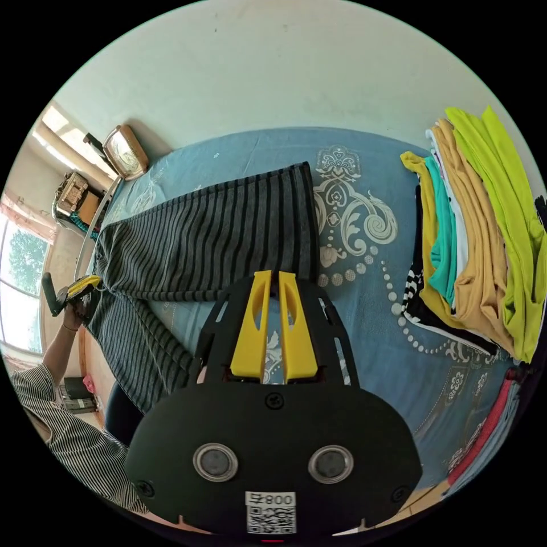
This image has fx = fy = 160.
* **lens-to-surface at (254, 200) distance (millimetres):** 319
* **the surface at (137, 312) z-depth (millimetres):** 340
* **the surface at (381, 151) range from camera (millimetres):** 279
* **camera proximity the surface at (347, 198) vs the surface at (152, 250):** surface at (347, 198)
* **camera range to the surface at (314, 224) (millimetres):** 261
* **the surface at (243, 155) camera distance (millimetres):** 383
